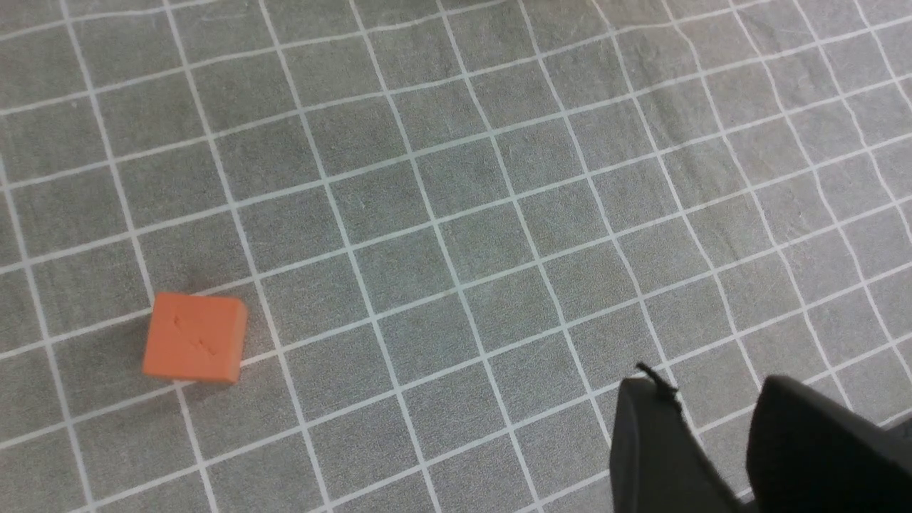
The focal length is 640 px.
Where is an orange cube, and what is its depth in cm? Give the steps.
Location: (194, 337)
Edge pixels: (192, 381), (198, 295)
Size in the image = sqrt((198 - 192)^2 + (381 - 295)^2) = 86 px
Actual size ≈ 3.7 cm
Distance = focal length * actual size / size in the image = 640 * 3.7 / 86 = 27.5 cm
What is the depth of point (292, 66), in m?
0.35
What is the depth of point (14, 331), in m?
0.29
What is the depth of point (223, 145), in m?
0.34
